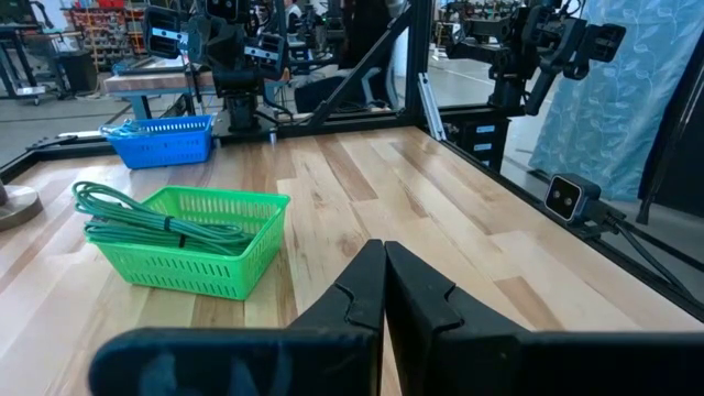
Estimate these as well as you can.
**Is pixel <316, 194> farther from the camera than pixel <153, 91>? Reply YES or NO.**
NO.

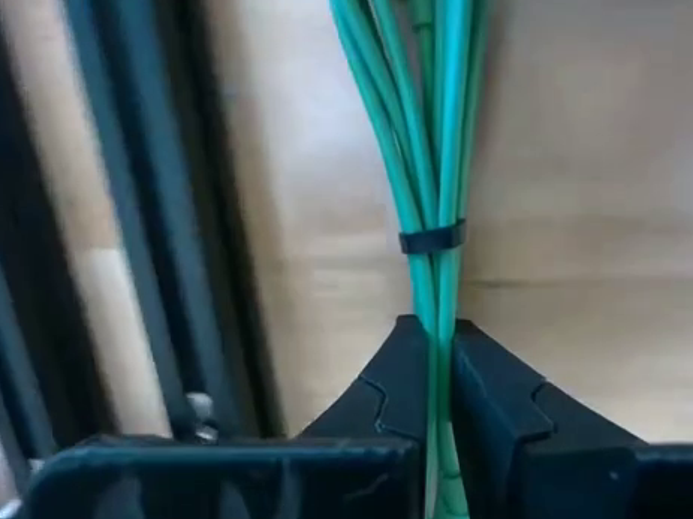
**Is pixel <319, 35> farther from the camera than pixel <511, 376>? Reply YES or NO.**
YES.

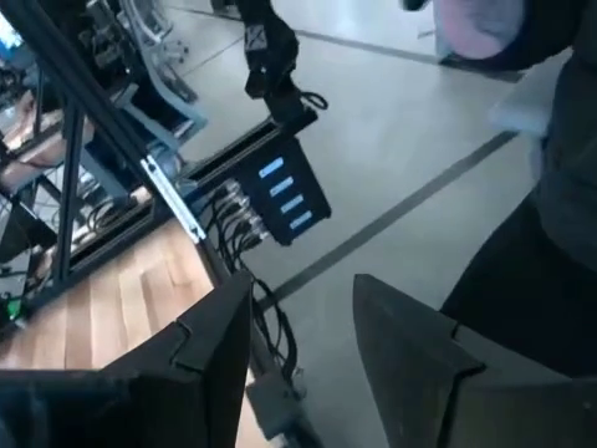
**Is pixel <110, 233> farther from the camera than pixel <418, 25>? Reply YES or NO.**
NO.

